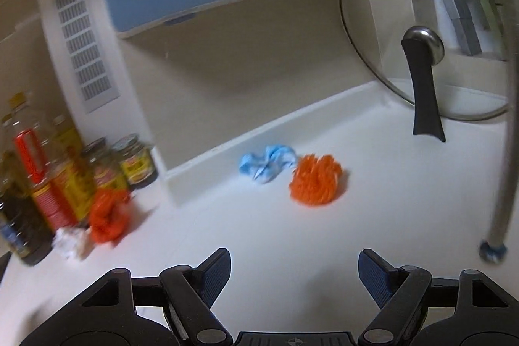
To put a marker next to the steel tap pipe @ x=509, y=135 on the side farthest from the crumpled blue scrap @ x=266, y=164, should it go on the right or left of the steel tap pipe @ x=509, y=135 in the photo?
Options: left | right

right

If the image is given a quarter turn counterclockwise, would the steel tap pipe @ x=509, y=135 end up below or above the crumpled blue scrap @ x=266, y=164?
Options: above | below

above

